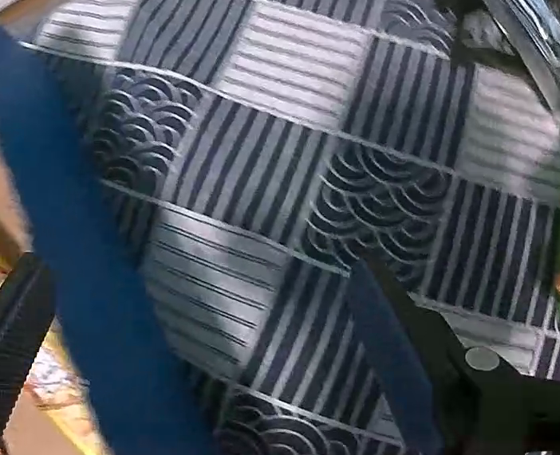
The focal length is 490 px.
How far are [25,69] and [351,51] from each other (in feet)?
0.624

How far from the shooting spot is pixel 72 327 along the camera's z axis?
149mm

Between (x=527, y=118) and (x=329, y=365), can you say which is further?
(x=527, y=118)

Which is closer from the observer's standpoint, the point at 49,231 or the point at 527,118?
the point at 49,231

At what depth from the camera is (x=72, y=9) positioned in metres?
0.293

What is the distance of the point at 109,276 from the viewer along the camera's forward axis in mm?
210

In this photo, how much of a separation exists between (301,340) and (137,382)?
8.5 cm

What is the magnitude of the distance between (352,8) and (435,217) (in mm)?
138

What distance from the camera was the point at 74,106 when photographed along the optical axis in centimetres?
28.8

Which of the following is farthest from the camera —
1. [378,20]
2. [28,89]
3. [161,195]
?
[378,20]

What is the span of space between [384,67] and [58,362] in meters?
0.243

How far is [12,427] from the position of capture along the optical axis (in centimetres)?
24.9

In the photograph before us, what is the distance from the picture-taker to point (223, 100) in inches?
10.50

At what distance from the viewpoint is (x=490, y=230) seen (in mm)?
251

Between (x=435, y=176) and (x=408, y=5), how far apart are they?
0.370 feet

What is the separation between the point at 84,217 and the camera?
21.5cm

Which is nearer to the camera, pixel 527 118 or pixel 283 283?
pixel 283 283

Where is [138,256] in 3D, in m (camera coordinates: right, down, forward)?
(-0.076, 0.017, 0.258)

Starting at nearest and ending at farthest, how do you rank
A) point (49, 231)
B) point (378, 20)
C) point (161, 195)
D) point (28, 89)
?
point (49, 231), point (28, 89), point (161, 195), point (378, 20)

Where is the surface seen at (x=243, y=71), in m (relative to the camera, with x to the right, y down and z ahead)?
(-0.020, -0.090, 0.273)

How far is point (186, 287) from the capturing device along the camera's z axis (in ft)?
0.810

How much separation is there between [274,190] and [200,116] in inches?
2.30

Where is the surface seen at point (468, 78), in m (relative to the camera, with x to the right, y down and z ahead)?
(0.117, -0.084, 0.271)
